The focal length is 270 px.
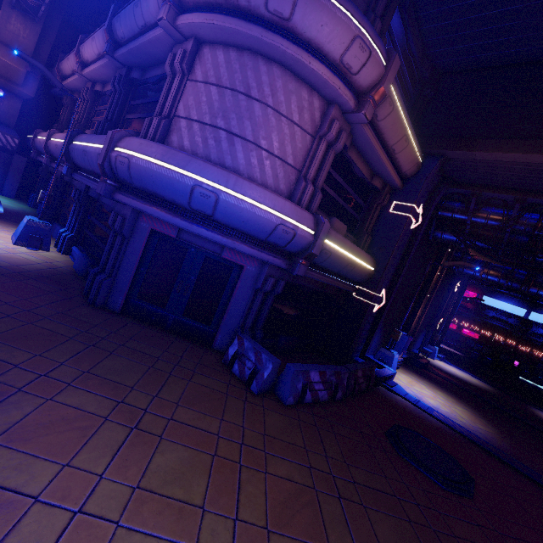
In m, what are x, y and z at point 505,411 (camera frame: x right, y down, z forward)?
(12.85, 7.72, 14.93)

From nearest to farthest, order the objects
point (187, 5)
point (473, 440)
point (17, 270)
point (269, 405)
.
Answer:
point (269, 405)
point (187, 5)
point (17, 270)
point (473, 440)

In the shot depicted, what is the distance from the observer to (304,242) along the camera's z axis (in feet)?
23.8

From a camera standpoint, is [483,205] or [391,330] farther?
[391,330]

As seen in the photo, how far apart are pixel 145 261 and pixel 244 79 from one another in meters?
5.49

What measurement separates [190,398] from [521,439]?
1441cm

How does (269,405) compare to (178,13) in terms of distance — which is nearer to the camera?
(269,405)

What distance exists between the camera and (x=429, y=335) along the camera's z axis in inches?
963

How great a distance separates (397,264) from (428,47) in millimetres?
8443

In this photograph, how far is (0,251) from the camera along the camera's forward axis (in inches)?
342

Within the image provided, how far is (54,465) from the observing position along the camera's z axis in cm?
325

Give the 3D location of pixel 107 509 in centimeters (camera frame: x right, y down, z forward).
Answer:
(-183, 265, 303)

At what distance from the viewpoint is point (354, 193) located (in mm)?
10367

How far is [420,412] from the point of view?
9.77 metres

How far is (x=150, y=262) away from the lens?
7.85 m

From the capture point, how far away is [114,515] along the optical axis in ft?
9.84

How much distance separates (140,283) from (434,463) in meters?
8.95

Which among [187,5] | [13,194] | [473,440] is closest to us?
[187,5]

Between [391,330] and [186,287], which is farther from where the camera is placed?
[391,330]

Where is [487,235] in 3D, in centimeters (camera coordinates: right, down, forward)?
(1033, -172, 1298)

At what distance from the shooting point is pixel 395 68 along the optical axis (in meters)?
7.21

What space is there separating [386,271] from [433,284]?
34.9 feet

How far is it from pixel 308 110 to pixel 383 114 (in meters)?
2.51
